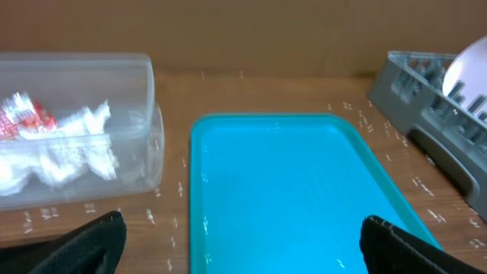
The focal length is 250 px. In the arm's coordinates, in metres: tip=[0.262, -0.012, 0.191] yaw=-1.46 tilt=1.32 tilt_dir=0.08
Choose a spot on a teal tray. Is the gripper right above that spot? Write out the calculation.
Teal tray: at (291, 182)
Where the gripper would land: below the image
Gap right in the image ≈ 0.095 m
Gap up in the image ≈ 0.190 m
Image right, in the arm's axes = (cos(yaw), sin(yaw)) = (cos(-1.46), sin(-1.46)) = (0.111, -0.994)
Image up, in the arm's axes = (-sin(yaw), cos(yaw)) = (0.994, 0.111)
Move = gap right · image right + gap up · image up = 0.095 · (0.111, -0.994) + 0.190 · (0.994, 0.111) = (0.199, -0.073) m
Target = tip + move = (0.262, -0.012) + (0.199, -0.073) = (0.461, -0.085) m
Length of the move = √(0.199² + (-0.073)²) = 0.212 m
Lined up (within 0.02 m)? 0.212 ≥ 0.02, so no
